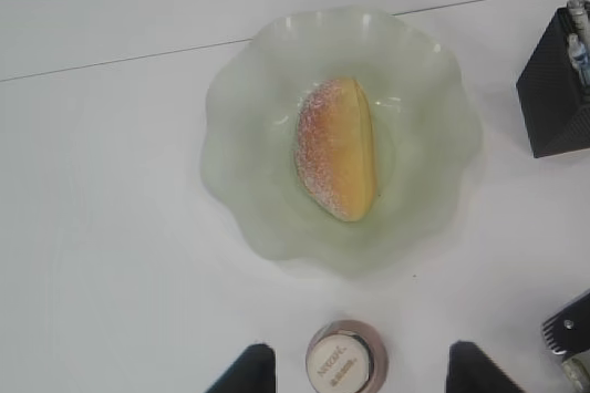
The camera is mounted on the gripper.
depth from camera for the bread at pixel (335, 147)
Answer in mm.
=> Close to 412 mm.
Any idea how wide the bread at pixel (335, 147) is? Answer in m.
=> I'd estimate 0.063 m.
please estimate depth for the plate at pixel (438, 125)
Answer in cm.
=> Somewhere near 44.8 cm.
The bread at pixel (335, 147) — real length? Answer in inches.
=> Around 4.5 in, longest side.
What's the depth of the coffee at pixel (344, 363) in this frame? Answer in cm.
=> 28.0 cm, roughly.
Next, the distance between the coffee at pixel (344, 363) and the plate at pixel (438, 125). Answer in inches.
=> My estimate is 9.5 in.
